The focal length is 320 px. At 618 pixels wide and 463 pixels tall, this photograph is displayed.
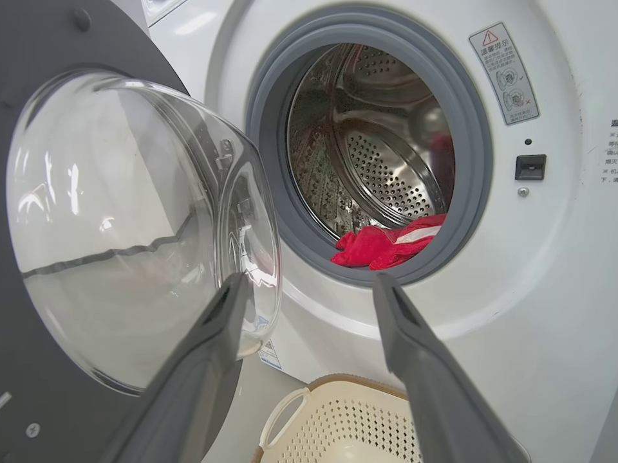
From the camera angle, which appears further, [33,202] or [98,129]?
[98,129]

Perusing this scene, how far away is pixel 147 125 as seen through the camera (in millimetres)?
255

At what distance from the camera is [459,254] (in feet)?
1.176

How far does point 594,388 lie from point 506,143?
0.858 feet

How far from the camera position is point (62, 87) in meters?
0.215

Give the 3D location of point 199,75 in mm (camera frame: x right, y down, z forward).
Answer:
(-159, -225, 467)

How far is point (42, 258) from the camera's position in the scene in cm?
17.7

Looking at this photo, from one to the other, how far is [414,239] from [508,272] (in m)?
0.134

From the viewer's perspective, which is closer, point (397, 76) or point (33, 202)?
point (33, 202)

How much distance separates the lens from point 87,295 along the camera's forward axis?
0.191 m

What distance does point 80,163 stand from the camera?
0.687 feet

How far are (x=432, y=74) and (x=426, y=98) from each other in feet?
1.243

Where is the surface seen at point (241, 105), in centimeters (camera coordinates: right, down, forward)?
(-9.9, -18.2, 46.5)

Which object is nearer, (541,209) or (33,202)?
(33,202)

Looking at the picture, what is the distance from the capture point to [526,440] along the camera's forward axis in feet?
1.226

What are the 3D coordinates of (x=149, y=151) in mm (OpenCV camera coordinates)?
(-127, -64, 252)

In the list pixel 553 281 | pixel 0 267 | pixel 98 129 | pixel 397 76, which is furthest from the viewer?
pixel 397 76

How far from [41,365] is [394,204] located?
74.6 centimetres

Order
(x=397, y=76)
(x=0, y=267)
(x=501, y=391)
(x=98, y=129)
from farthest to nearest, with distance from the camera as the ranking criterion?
(x=397, y=76)
(x=501, y=391)
(x=98, y=129)
(x=0, y=267)

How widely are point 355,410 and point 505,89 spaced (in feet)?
1.639

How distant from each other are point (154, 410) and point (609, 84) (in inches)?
12.52

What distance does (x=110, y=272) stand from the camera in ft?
0.677

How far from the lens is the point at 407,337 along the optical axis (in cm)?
7.8
